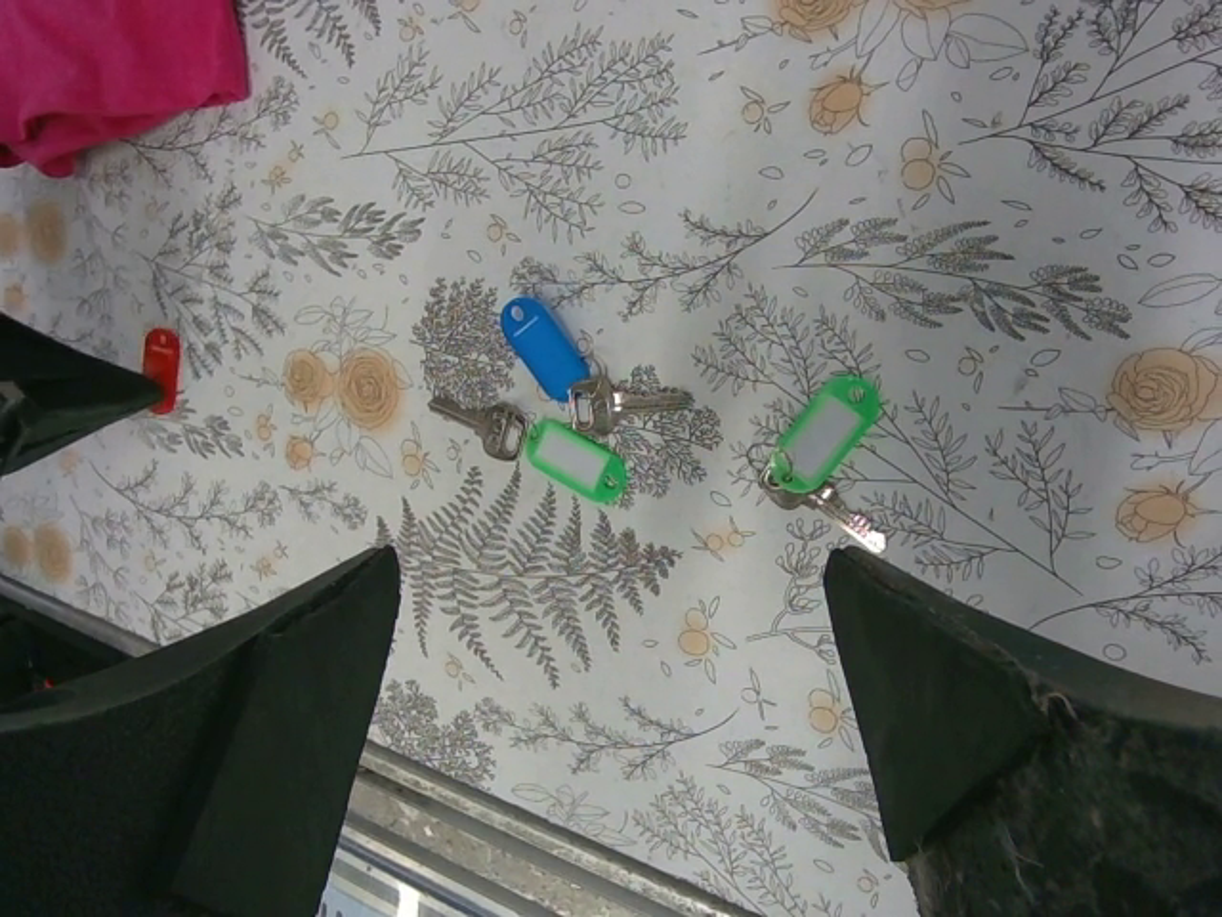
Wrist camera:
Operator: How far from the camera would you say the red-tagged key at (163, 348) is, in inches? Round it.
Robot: I'd say 16 in.
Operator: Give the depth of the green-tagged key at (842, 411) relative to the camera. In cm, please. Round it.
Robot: About 27 cm.
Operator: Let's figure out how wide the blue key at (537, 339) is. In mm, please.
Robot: The blue key at (537, 339): about 20 mm.
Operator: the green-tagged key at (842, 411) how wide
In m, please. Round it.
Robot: About 0.02 m across.
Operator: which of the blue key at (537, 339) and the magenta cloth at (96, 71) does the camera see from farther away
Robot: The magenta cloth, by depth.
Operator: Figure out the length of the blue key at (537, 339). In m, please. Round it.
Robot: around 0.04 m
